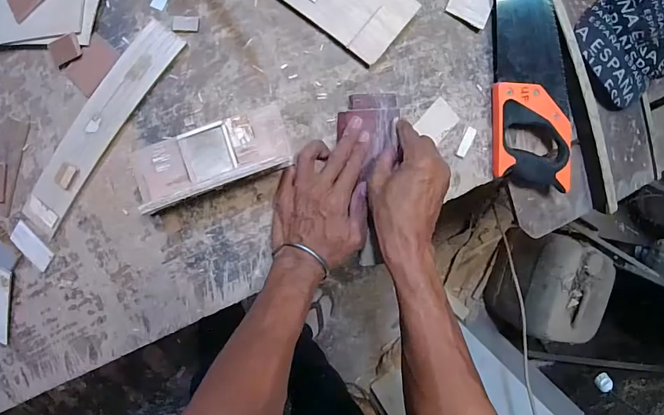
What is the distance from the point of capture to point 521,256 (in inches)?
44.49

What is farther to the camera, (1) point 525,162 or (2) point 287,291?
(1) point 525,162

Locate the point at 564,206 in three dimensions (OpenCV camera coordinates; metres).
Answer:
(0.350, -0.005, 0.575)

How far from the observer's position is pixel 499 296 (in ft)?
3.980

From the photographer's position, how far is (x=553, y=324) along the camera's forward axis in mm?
1011

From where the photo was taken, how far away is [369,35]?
46.0 cm

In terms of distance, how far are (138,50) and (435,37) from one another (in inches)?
13.80

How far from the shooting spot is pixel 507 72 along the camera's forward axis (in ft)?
1.617

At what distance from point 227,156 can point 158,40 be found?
15.7cm

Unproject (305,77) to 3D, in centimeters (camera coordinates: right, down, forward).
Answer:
(-3.1, -14.8, 47.0)

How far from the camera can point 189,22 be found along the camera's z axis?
0.429 m

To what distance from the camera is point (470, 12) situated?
48.4 cm

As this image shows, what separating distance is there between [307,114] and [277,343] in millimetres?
254

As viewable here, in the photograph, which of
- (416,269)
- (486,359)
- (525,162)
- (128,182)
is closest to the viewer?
(416,269)

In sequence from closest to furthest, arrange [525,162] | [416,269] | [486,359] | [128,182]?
[416,269], [128,182], [525,162], [486,359]

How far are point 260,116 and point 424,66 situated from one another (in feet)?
0.676

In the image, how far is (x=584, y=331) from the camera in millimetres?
1042

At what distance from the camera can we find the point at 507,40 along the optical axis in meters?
0.482

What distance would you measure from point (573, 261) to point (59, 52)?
1.192 metres

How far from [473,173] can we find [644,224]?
3.102ft

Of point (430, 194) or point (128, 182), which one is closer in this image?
point (430, 194)

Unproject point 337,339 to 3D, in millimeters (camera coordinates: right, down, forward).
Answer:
(16, 418, 1305)

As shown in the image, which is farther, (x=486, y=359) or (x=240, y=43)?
(x=486, y=359)
